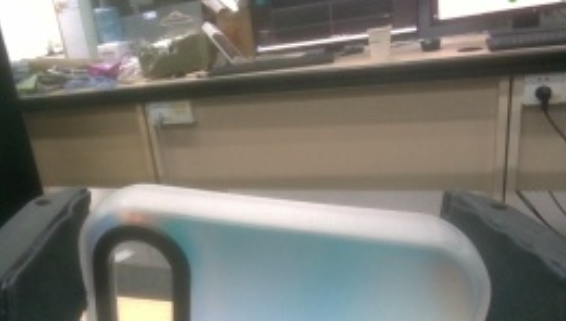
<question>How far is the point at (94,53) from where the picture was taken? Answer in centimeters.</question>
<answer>210.9 cm.</answer>
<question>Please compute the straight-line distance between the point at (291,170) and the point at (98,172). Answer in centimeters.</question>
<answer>80.1 cm.</answer>
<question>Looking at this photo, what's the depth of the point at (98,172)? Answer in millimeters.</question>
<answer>1858 mm.</answer>
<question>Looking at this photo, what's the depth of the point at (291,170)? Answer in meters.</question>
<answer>1.699 m.</answer>
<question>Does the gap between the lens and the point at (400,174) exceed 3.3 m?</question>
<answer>No.</answer>
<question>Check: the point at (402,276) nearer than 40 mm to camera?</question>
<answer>No.</answer>
